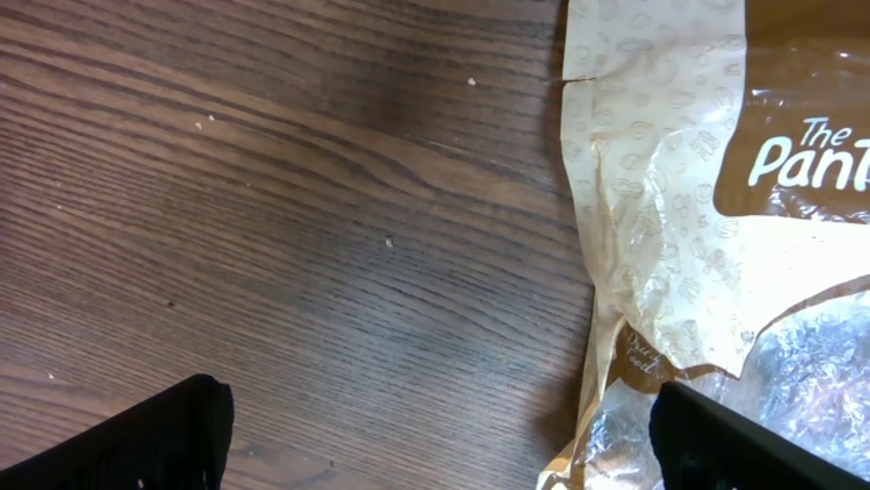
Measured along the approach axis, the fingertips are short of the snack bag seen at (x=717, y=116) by 1.8 in.
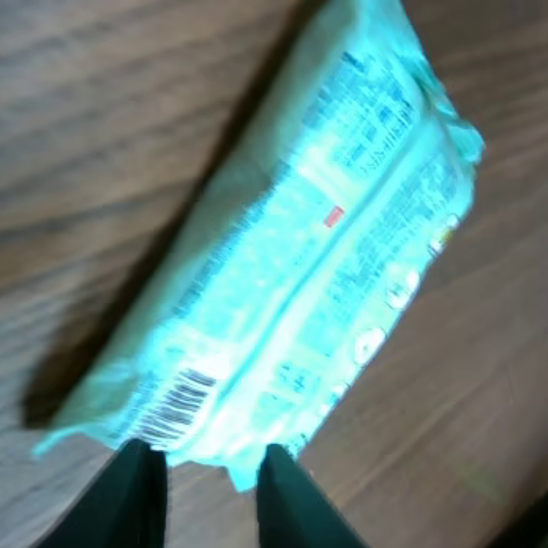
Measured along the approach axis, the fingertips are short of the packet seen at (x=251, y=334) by 1.4 in.
